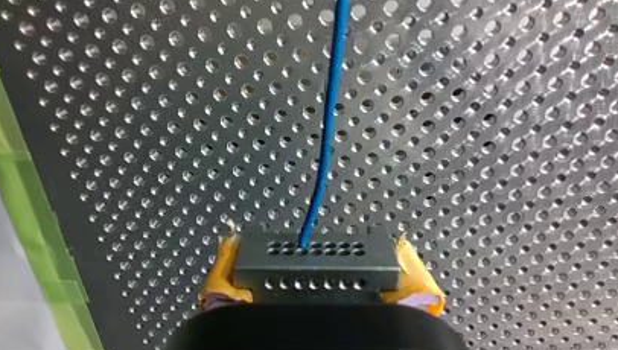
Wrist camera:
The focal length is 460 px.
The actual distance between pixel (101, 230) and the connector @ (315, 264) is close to thirty-two centimetres.
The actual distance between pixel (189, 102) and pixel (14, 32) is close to twelve centimetres.
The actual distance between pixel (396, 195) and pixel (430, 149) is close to four centimetres.
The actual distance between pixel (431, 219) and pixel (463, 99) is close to ten centimetres.
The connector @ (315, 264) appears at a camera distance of eleven centimetres.
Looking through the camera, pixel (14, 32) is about thirty-one centimetres away.
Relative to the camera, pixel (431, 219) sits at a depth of thirty-five centimetres.
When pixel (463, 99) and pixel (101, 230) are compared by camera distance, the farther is pixel (101, 230).
